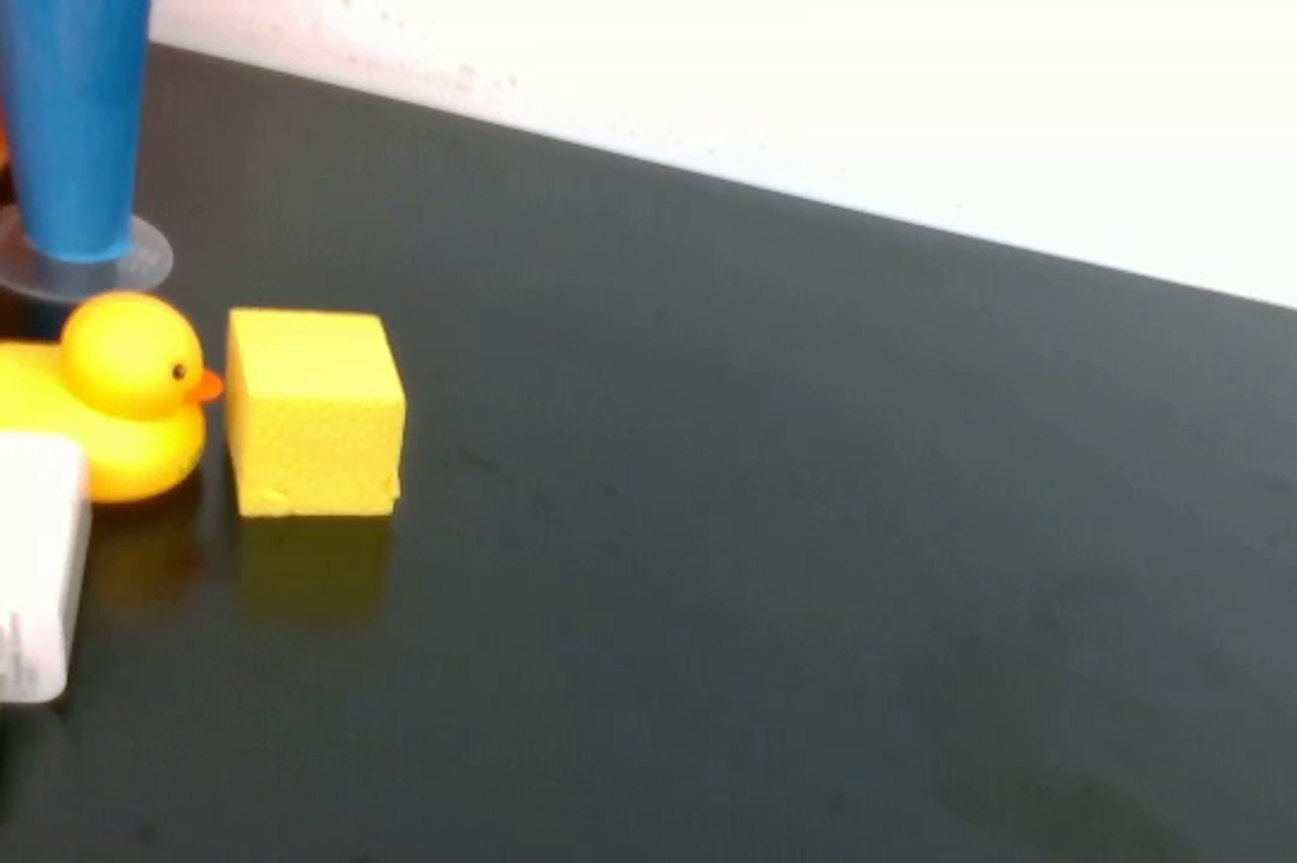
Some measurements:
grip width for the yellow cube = 0.052m.
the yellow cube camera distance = 0.433m.
